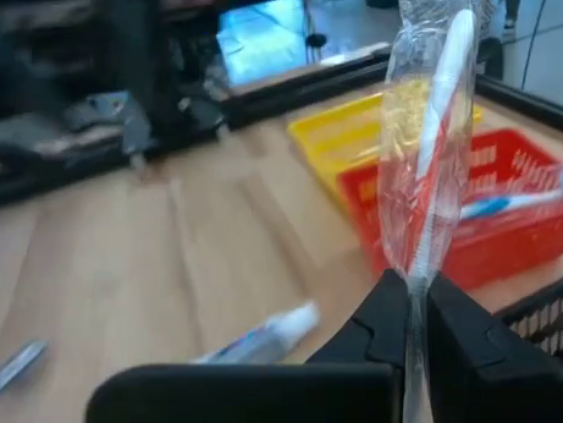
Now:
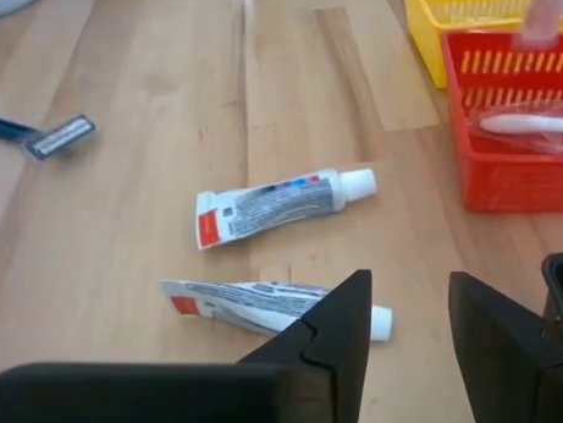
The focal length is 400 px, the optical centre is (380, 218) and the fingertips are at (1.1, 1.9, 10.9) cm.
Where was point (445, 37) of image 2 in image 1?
[340, 177]
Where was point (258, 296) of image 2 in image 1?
out of view
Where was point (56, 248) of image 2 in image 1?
out of view
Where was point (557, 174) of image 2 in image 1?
[471, 254]
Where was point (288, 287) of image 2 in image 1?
out of view
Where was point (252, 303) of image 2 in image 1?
out of view
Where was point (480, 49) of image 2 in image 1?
[370, 178]
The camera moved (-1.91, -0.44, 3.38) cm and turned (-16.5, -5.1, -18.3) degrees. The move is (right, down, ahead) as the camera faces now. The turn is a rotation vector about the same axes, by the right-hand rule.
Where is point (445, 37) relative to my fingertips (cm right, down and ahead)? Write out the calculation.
Match in image 1: (340, 177)
Lens distortion: small
Corrected for the turn = (340, 177) rotated by (16.5, 5.1, 18.3) degrees = (409, 50)
Disparity in x = 409 - 445 = -36 px
Pixels from centre = 409 - 380 = 29 px
Depth = (focal length · move right - pixels from centre · move ahead) / disparity = (400 · (-1.91) - 29 · 3.38) / (-36) = (-764 - 98.02) / (-36) = -862.02 / (-36) = 23.9 cm
Right of the camera = (x - centre x) · depth / focal length = (445 - 380) · 23.9 / 400 = 3.9 cm
Down from the camera = (y - centre y) · depth / focal length = (37 - 218) · 23.9 / 400 = -10.8 cm
From the fingertips = (right, down, depth) - fingertips = (3.9, -10.8, 23.9) - (1.1, 1.9, 10.9) = (2.8, -12.7, 13.0) cm
If I closed now, would that point be between the fingertips? no
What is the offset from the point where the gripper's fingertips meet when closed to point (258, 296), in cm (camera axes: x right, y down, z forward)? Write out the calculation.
Match in image 1: out of view, so can't triangulate
Estimated depth ≈ 17.4 cm
Right of the camera = (x - centre x) · depth / focal length = (258 - 380) · 17.4 / 400 = -5.3 cm
Down from the camera = (y - centre y) · depth / focal length = (296 - 218) · 17.4 / 400 = 3.4 cm
From the fingertips = (right, down, depth) - fingertips = (-5.3, 3.4, 17.4) - (1.1, 1.9, 10.9) = (-6.4, 1.5, 6.5) cm
If I closed now, would that point be between the fingertips? no
